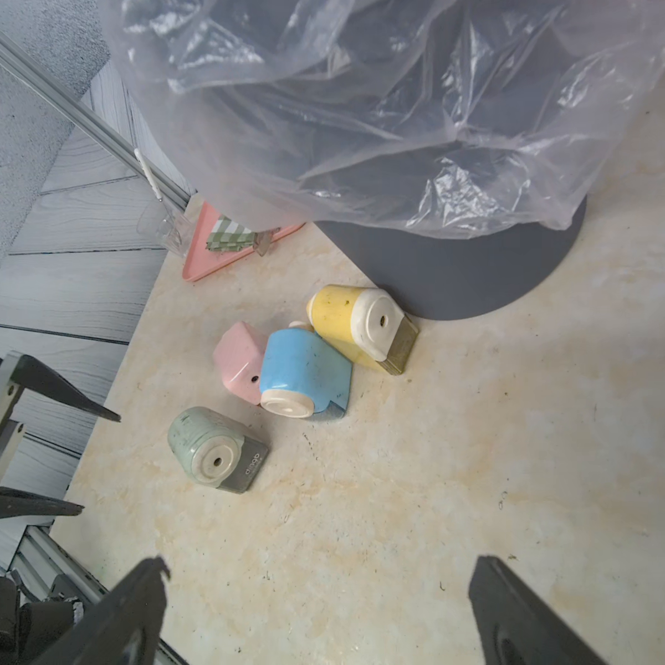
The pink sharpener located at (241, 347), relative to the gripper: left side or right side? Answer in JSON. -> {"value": "left"}
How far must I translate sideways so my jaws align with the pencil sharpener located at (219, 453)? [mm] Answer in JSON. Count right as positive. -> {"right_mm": -100}
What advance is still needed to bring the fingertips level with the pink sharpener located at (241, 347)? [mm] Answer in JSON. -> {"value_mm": 273}
